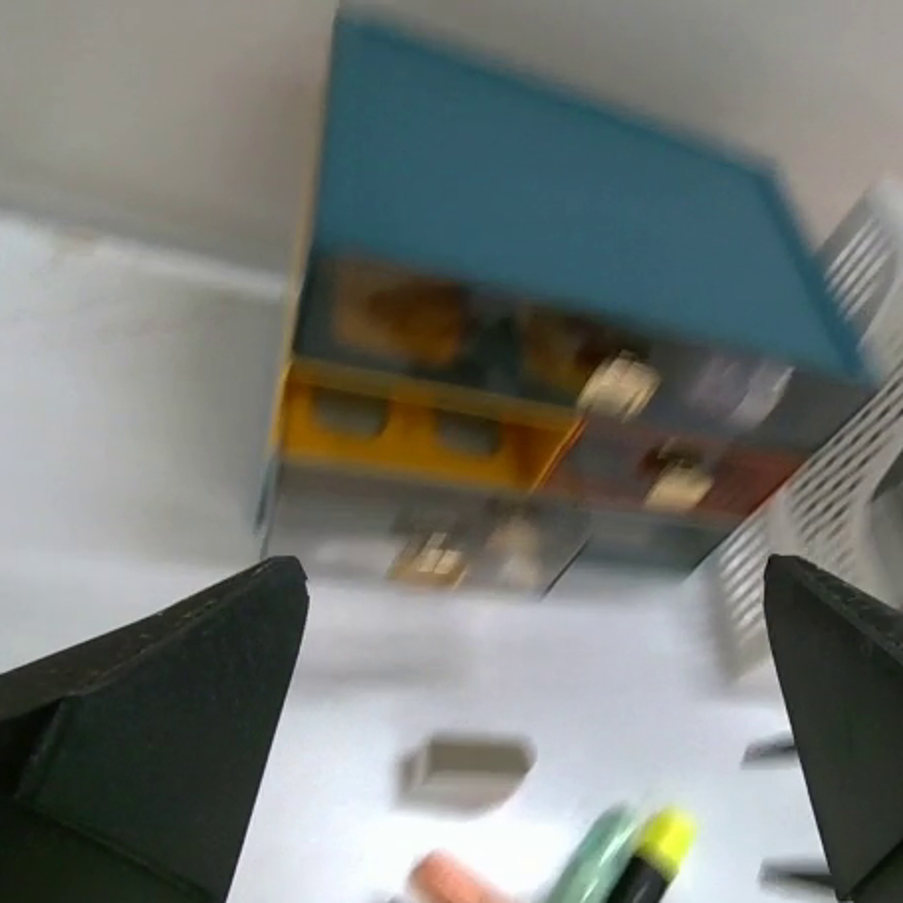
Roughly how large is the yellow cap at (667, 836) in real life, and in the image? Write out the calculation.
True span ≈ 3.7 cm
Edges: (653, 862), (682, 810)
Span in the image = √((682 - 653)² + (862 - 810)²) = 60 px
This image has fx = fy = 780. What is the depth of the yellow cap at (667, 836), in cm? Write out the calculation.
Depth = focal length × true span / span in the image = 780 × 3.7 / 60 = 48.1 cm
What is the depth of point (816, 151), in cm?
63.4
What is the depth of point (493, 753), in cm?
43.2
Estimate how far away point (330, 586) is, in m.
0.49
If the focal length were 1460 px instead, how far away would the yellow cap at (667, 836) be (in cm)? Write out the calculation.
Depth = focal length × true span / span in the image = 1460 × 3.7 / 60 = 90.0 cm
